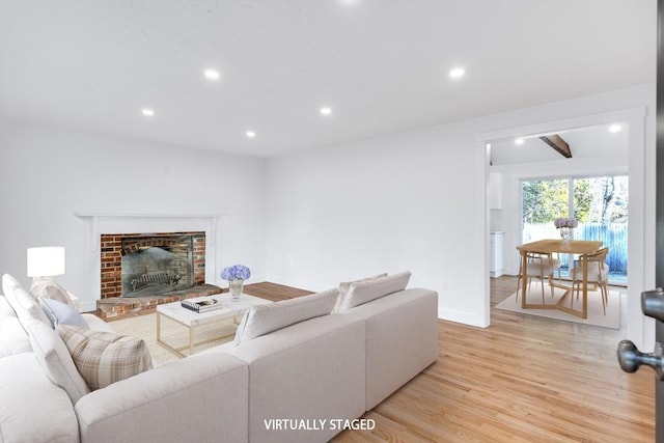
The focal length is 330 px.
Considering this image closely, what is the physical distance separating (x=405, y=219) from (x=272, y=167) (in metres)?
3.08

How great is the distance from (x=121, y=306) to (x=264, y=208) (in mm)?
3003

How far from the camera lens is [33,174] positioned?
4195 mm

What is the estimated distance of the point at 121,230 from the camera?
4.89m

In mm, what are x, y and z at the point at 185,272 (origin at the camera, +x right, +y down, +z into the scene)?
(-2483, 860, 5648)

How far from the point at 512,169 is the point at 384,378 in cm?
621

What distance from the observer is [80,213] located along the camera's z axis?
4.49m

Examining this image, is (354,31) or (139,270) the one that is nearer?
(354,31)

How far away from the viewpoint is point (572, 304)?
4664 millimetres

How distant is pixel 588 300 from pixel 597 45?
413 cm

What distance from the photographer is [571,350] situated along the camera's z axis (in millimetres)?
3188

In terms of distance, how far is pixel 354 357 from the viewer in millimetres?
2035

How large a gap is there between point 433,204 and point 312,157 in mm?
2376

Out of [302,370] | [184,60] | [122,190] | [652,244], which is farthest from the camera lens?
[122,190]

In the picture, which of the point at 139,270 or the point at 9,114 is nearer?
the point at 9,114

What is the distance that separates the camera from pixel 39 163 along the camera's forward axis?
4.23 m

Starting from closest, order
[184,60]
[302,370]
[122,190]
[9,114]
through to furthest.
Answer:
[302,370]
[184,60]
[9,114]
[122,190]

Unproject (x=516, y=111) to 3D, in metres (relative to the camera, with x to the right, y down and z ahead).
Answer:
(2.00, -1.19, 3.63)

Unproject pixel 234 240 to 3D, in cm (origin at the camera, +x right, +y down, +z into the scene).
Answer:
(-180, 35, 620)

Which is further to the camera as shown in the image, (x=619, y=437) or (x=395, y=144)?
(x=395, y=144)

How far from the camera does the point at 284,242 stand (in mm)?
6324

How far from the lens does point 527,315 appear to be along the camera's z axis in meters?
4.28

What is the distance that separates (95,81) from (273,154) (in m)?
3.51
